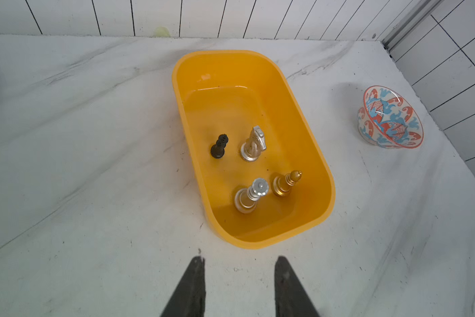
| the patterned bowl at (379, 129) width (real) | 12.2 centimetres |
